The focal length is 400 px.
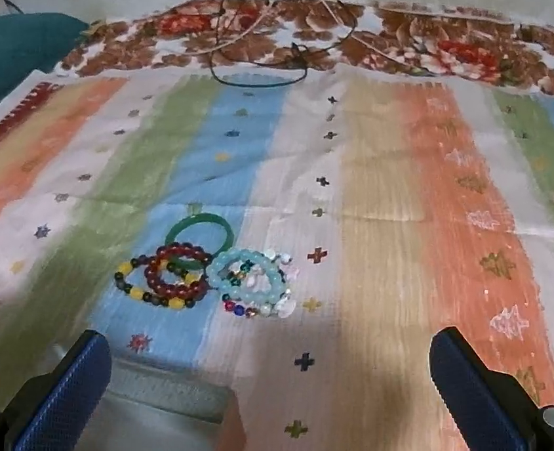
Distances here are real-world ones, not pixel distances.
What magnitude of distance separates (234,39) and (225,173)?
0.507 m

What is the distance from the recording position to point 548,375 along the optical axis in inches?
10.70

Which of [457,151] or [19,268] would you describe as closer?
[19,268]

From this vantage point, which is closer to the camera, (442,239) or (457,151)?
(442,239)

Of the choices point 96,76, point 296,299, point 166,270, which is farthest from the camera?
point 96,76

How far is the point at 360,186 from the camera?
466 millimetres

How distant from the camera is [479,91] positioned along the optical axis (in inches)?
26.25

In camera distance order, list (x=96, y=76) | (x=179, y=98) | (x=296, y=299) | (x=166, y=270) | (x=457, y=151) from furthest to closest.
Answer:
(x=96, y=76) > (x=179, y=98) > (x=457, y=151) > (x=166, y=270) > (x=296, y=299)

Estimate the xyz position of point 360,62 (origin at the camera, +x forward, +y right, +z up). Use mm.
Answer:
(758, 169, 328)

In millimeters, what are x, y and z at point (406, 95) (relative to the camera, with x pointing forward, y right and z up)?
(654, 226, 226)

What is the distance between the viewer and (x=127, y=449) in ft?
0.812

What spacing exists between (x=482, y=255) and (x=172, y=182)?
37.3cm

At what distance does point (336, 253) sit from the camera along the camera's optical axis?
39.0cm

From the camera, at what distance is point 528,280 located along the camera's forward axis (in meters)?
0.350

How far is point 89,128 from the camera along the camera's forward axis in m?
0.619

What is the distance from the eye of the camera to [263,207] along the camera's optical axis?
0.445m

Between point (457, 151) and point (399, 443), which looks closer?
point (399, 443)

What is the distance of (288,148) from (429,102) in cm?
28.2

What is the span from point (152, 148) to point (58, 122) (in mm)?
254

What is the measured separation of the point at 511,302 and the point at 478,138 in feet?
1.019

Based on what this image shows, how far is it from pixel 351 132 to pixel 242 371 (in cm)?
38.2

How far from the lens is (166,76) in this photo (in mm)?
755

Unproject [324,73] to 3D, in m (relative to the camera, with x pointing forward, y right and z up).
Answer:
(0.723, 0.089, 0.287)
